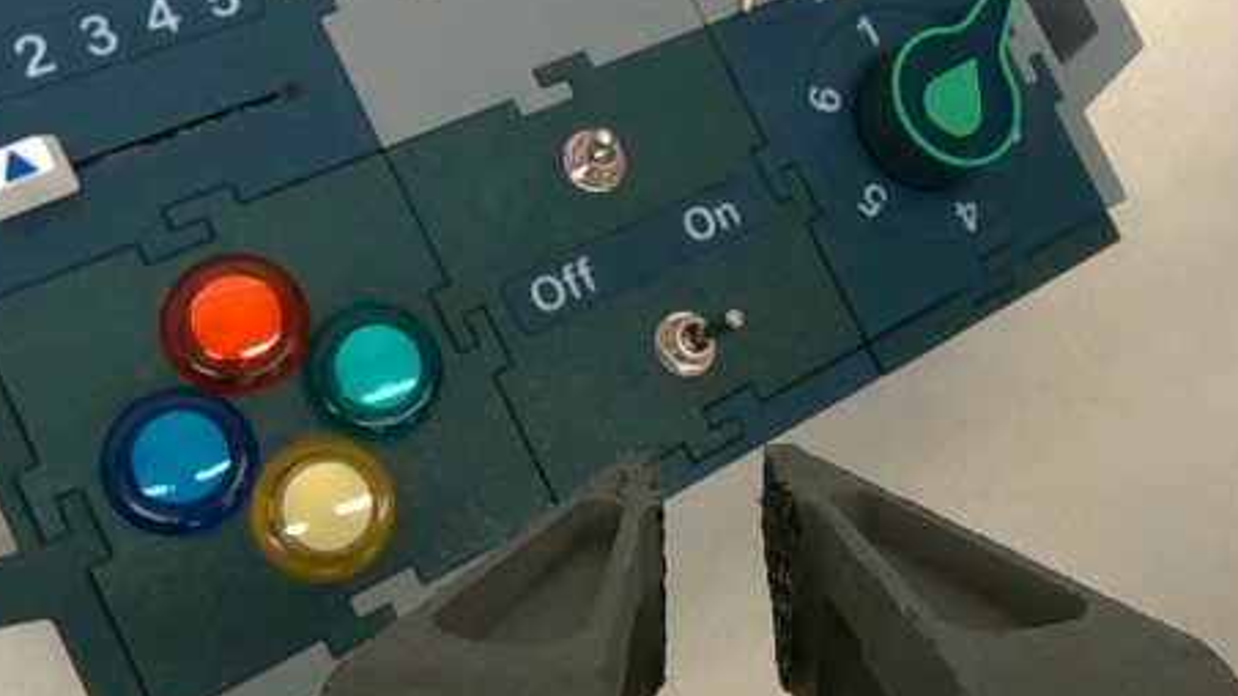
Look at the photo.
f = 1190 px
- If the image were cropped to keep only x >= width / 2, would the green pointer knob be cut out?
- no
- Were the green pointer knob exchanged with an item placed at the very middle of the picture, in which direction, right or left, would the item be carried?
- right
